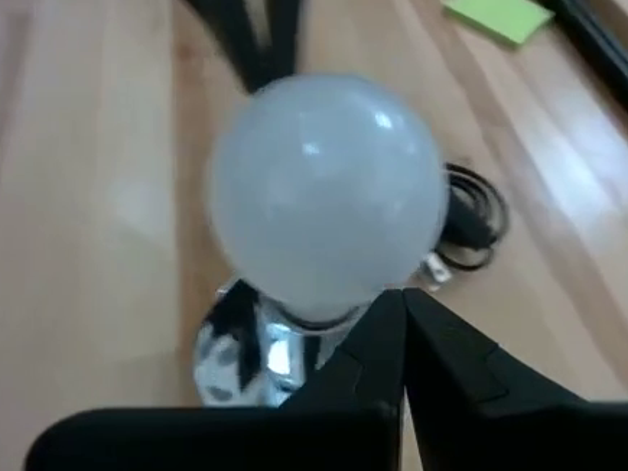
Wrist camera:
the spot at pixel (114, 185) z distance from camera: 27 cm
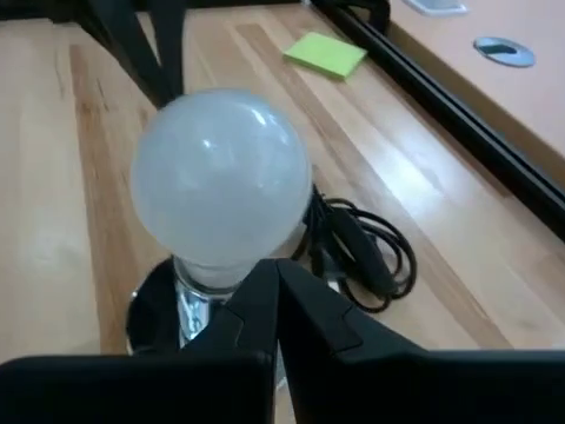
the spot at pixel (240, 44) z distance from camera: 44 cm
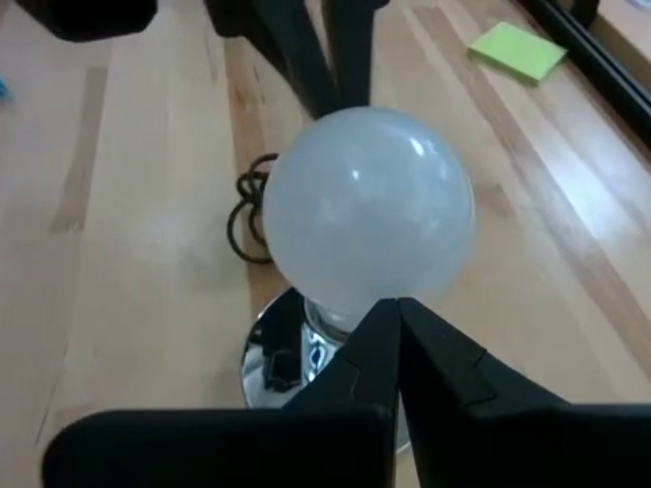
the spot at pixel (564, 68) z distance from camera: 40 cm
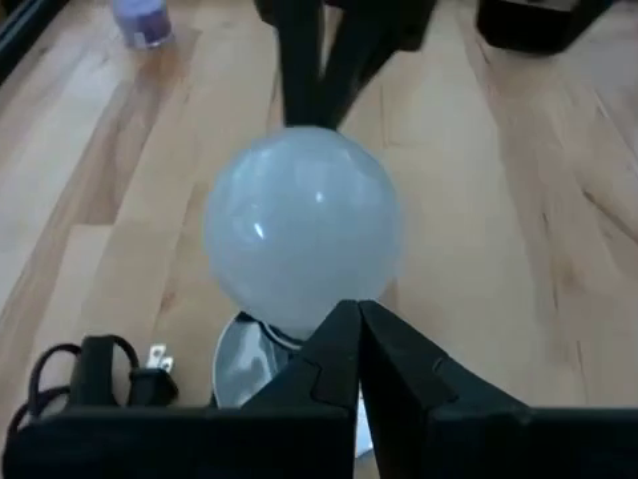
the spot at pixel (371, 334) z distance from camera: 8 cm
